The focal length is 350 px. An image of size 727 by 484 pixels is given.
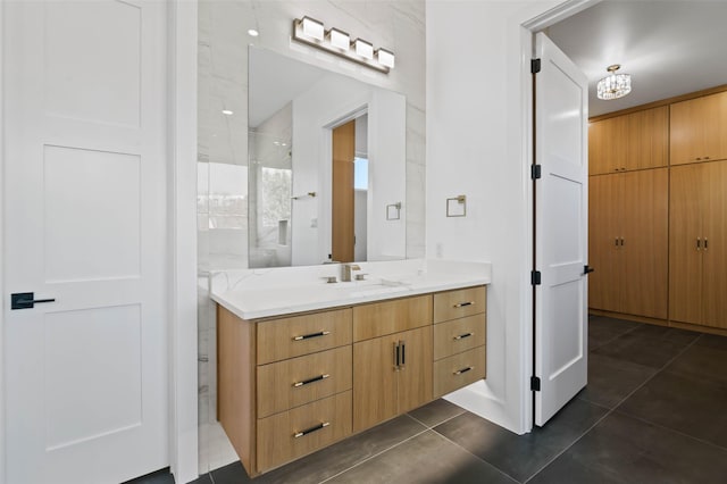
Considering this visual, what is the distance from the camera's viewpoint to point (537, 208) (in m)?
2.15

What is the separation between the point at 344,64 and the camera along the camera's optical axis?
2309mm

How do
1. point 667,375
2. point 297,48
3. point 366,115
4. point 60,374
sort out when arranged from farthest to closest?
point 667,375
point 366,115
point 297,48
point 60,374

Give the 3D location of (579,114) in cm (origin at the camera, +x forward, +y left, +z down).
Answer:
(261, -162, -96)

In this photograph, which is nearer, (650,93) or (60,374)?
(60,374)

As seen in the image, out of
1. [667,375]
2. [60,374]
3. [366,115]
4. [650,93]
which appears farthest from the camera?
[650,93]

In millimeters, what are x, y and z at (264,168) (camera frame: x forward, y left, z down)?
(1974, 563, -415)

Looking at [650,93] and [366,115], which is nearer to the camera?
[366,115]

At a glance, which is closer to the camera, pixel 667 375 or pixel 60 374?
pixel 60 374

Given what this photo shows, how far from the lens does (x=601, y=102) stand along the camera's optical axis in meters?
4.52

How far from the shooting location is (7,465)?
4.80 ft

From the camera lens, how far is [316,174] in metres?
2.21

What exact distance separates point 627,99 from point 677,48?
123 cm

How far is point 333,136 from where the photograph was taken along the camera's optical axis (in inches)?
91.9

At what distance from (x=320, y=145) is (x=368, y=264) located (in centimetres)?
86

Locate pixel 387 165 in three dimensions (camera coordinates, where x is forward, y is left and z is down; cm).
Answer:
(259, -18, -57)

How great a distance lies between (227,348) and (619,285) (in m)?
5.24

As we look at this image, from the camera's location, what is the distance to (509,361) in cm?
220

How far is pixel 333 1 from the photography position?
2225 millimetres

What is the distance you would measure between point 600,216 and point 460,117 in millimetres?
3701

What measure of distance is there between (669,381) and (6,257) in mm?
4354

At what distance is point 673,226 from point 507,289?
3.67m

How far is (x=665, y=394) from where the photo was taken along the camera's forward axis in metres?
2.60
